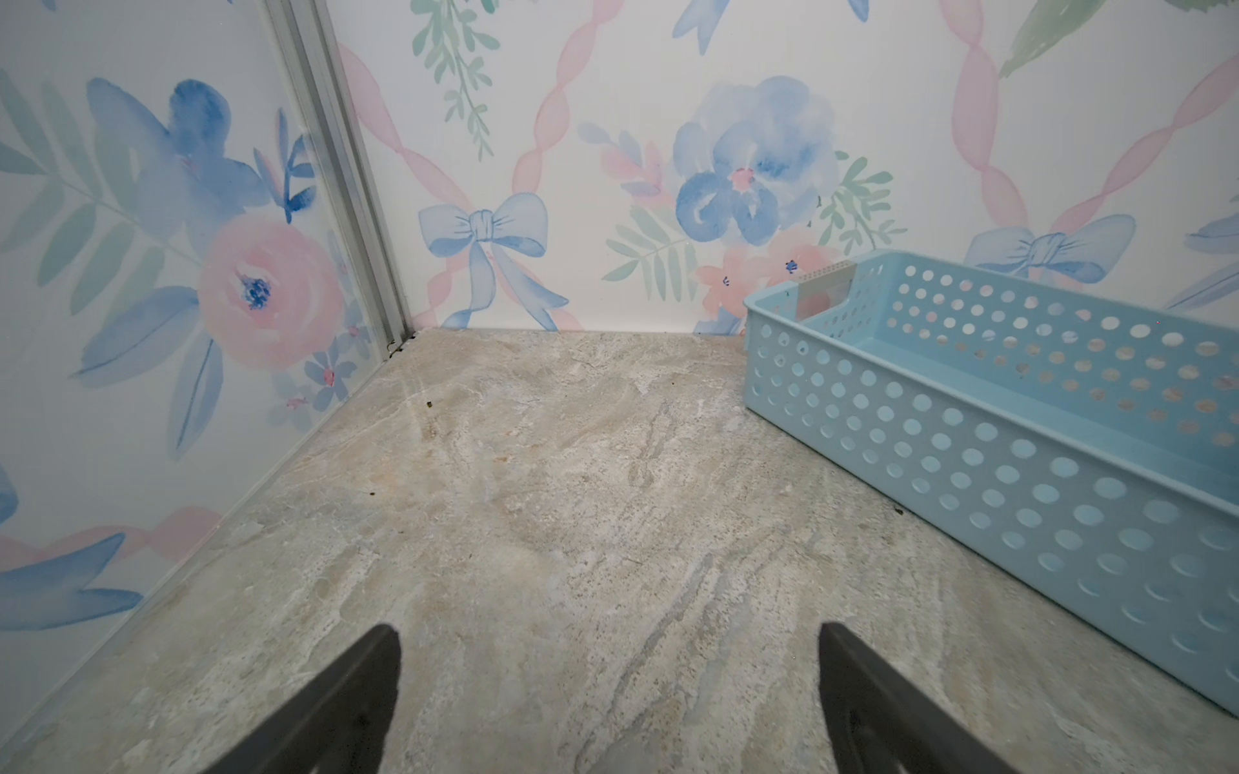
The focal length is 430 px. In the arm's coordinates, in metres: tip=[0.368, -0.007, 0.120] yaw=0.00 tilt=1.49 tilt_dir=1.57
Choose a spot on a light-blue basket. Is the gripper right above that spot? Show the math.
Light-blue basket: pixel (1047, 469)
Where the gripper would land: below the picture
Offset right in the picture ≈ 0.198 m
Offset up in the picture ≈ 0.096 m
Picture right, in the arm's axes = (cos(yaw), sin(yaw)) = (cos(0.00), sin(0.00)) = (1.000, 0.000)
Picture up, in the arm's axes = (-sin(yaw), cos(yaw)) = (0.000, 1.000)
Move = offset right × picture right + offset up × picture up = 0.198 × (1.000, 0.000) + 0.096 × (0.000, 1.000) = (0.198, 0.096) m
Target = tip + move = (0.368, -0.007) + (0.198, 0.096) = (0.566, 0.089) m
Length of the move = √(0.198² + 0.096²) = 0.220 m
Lined up (within 0.02 m)? 0.220 ≥ 0.02, so no
